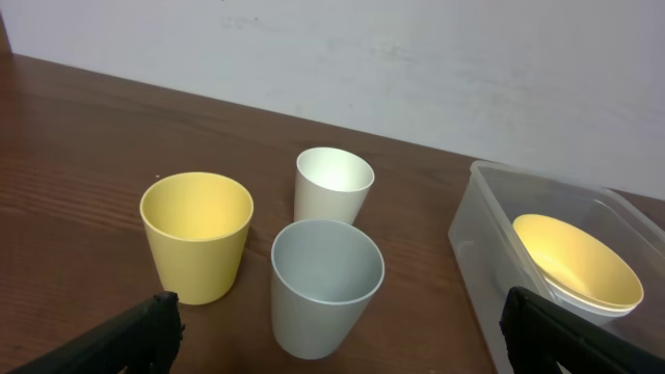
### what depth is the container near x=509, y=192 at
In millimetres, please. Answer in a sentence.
That's 378 mm.

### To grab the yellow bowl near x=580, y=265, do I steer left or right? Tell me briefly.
Right, that's it.

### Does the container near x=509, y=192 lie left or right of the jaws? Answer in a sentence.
Pretty sure it's right.

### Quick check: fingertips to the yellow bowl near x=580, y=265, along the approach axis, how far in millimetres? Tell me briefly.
About 212 mm.

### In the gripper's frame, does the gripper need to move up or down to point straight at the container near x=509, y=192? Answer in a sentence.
The gripper should go down.

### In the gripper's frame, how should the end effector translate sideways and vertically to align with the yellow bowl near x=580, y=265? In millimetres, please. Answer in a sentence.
It's 261 mm right and 158 mm down.

